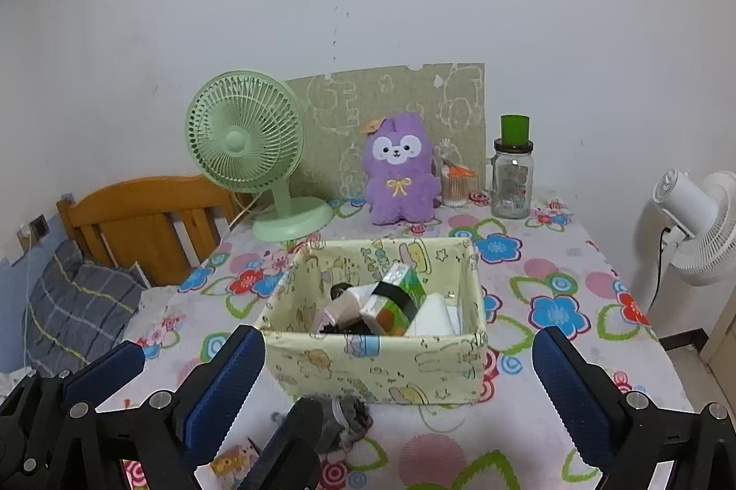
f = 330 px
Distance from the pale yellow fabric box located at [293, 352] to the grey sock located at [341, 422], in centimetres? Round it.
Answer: around 7 centimetres
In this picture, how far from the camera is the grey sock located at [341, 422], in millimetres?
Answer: around 243 millimetres
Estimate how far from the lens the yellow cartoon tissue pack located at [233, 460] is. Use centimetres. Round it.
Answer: around 23 centimetres
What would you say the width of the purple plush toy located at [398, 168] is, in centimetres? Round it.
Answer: around 14 centimetres
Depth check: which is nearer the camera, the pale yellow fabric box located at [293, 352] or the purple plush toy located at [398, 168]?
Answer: the pale yellow fabric box
